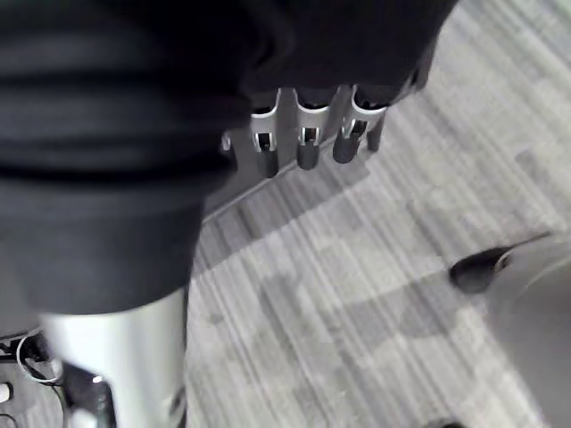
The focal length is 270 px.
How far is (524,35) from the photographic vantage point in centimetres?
55.5

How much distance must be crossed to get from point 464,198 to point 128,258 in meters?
0.647

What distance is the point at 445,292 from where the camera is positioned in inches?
21.18

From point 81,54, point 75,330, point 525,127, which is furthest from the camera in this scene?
point 525,127

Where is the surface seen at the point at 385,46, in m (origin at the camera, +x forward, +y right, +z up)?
(0.070, 0.028, 0.046)

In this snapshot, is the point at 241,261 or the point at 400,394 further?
the point at 241,261

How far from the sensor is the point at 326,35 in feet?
0.199

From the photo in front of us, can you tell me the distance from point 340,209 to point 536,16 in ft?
1.888

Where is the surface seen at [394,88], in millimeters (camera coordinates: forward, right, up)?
(94, 41, 47)

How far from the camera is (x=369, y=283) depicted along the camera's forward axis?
23.10 inches

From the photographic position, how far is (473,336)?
1.685 ft

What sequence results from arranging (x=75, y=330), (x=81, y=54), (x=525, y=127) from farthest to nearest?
(x=525, y=127)
(x=75, y=330)
(x=81, y=54)

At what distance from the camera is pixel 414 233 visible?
57.3 centimetres

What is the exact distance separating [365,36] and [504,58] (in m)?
0.738

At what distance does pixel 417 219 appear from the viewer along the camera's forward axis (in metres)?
0.576

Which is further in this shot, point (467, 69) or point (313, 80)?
point (467, 69)

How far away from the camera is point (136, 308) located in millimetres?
61

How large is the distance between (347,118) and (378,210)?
0.506m

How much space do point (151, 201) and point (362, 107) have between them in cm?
10.4

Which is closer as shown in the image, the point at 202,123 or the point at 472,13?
the point at 202,123

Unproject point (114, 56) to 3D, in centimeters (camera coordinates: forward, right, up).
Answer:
(4.0, -2.4, 2.5)

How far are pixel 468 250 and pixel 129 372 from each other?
0.624m

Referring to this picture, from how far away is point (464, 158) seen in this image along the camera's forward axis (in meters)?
0.563
